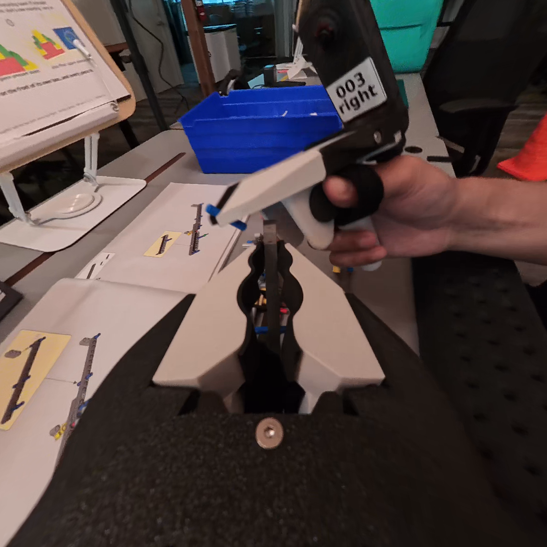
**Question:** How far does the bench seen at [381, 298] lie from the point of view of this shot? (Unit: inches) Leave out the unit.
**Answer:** 10

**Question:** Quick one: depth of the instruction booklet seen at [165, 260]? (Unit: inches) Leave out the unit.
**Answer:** 12

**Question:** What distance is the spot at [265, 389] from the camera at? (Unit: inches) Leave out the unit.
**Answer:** 7

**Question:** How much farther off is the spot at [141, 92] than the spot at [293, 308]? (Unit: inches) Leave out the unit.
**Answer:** 155

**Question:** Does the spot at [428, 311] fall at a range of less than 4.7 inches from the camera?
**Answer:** no

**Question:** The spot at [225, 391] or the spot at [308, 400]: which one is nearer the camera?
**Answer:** spot at [225, 391]

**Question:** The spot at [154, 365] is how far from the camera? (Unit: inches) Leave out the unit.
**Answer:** 3

